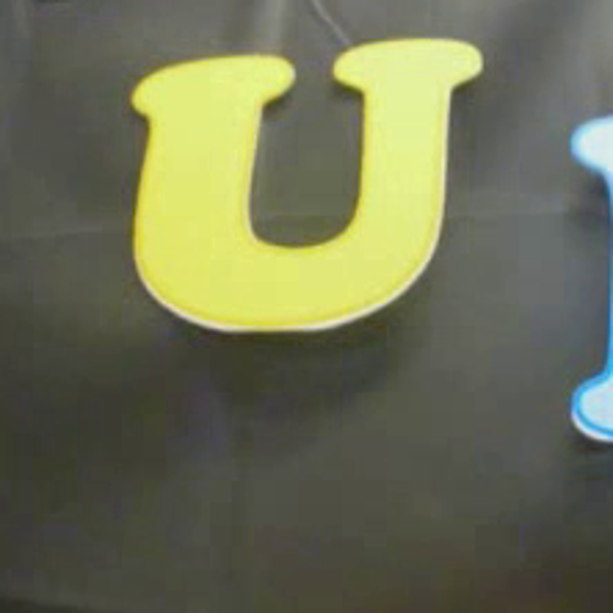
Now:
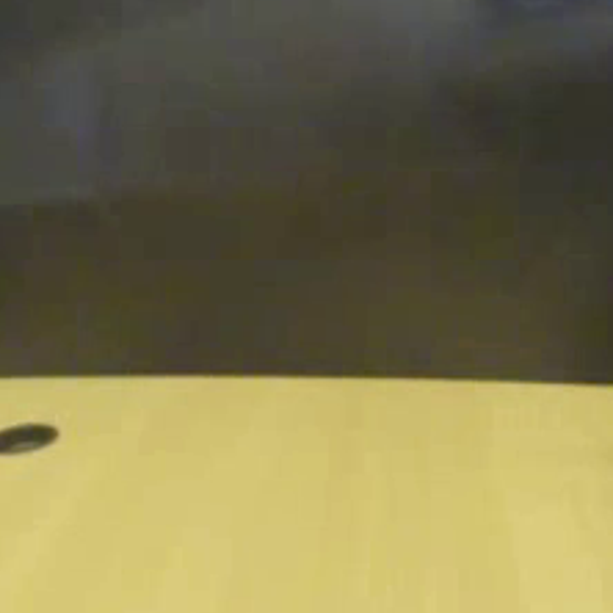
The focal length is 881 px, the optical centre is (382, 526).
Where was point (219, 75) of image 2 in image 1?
[336, 518]
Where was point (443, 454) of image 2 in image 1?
out of view
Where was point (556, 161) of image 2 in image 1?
out of view
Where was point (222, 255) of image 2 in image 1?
out of view
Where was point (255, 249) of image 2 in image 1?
out of view
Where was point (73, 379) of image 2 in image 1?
out of view
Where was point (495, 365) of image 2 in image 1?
out of view
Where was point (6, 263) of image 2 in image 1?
out of view
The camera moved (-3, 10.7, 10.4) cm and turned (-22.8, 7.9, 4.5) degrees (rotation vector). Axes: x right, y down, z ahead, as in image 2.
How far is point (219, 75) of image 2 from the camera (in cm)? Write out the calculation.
Match in image 1: (336, 518)
Lens distortion: too large to triangulate
Estimated depth ~ 62.8 cm
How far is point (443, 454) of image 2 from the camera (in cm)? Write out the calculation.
Match in image 1: out of view, so can't triangulate
Estimated depth ~ 62.2 cm
